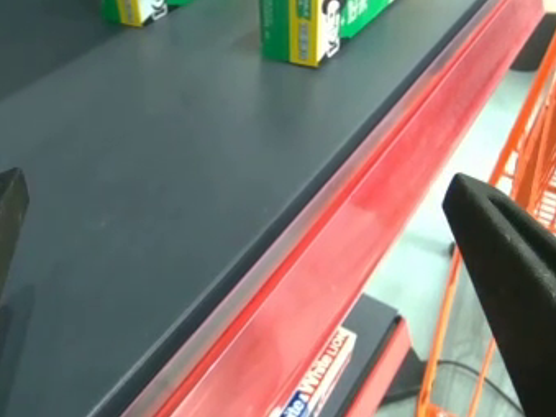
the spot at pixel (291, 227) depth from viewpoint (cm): 18.3
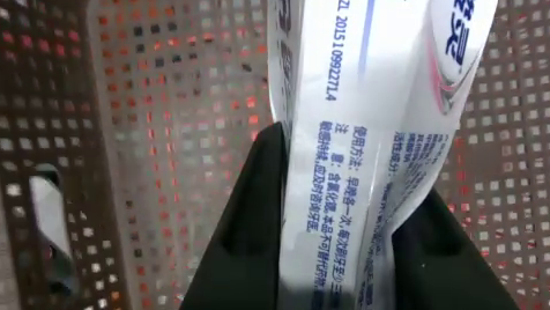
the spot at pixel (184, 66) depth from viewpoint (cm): 24.7
